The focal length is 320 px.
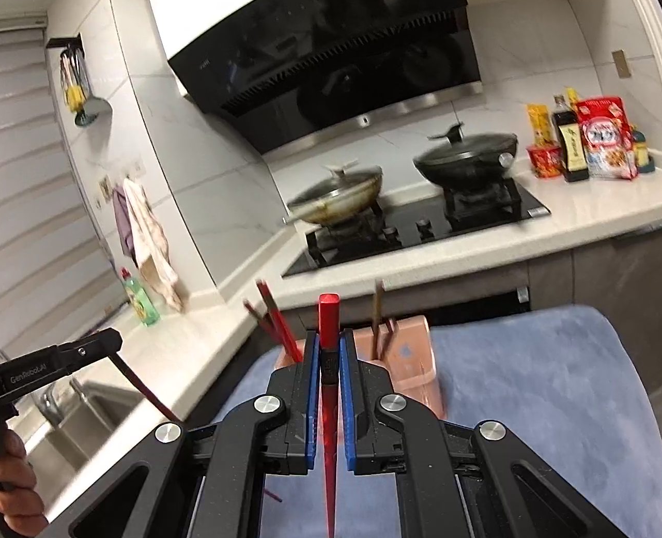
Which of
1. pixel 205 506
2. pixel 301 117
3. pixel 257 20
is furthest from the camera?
pixel 301 117

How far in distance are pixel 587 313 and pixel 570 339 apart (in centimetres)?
7.2

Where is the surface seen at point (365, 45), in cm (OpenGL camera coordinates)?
(10.4, 67.1, -78.8)

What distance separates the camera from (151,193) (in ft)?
2.67

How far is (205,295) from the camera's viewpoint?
2.991ft

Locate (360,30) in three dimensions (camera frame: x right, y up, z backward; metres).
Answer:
(0.080, 0.645, -0.689)

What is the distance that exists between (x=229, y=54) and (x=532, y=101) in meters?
1.05

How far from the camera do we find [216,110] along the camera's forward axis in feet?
3.15

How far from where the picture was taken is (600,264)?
0.55 metres

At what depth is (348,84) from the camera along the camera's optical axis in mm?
941

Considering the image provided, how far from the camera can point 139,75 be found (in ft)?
2.29

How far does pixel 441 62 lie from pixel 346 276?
0.75 meters

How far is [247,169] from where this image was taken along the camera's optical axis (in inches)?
45.61

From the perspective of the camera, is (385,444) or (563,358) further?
(563,358)

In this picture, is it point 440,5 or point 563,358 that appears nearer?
point 563,358

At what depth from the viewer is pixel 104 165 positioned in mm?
824

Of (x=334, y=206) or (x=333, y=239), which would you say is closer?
(x=334, y=206)

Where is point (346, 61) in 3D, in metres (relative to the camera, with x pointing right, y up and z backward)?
(0.049, 0.659, -0.864)

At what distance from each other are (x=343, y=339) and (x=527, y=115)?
1.23 meters

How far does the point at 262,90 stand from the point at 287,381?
1065mm

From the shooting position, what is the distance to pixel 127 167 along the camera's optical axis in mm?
801

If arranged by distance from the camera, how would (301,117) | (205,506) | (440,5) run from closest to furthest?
(205,506), (440,5), (301,117)

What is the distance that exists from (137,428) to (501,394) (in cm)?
62.1
